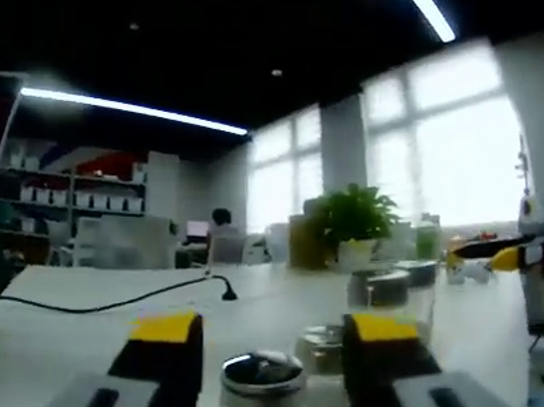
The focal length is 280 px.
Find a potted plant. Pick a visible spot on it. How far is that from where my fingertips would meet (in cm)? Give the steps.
Where the fingertips would meet: pixel (270, 300), depth ≈ 12.4 cm
Potted plant: pixel (351, 217), depth ≈ 109.4 cm
Ahead = object depth - fingertip depth = 109.4 - 12.4 = 97.0 cm
Right of the fingertips ≈ 31.1 cm
Down from the fingertips ≈ 4.8 cm
Distance = √(ahead² + right² + down²) = √(97.0² + 31.1² + 4.8²) = 102.0 cm
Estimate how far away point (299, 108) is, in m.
3.93
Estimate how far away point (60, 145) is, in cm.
394.4
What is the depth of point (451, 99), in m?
2.21
